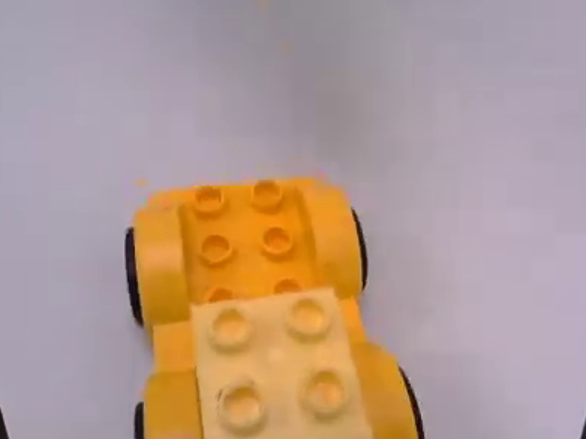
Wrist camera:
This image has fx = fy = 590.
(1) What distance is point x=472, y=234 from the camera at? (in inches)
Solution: Approx. 7.4 inches.
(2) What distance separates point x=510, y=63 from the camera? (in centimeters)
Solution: Approx. 24.0 centimeters.
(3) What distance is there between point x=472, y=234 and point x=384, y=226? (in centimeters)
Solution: Approx. 2.9 centimeters.
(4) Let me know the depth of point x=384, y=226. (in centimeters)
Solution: Approx. 18.8 centimeters.
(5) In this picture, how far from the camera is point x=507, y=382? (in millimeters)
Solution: Approx. 160 millimeters.
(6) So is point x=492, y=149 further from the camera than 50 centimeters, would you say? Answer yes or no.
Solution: No.
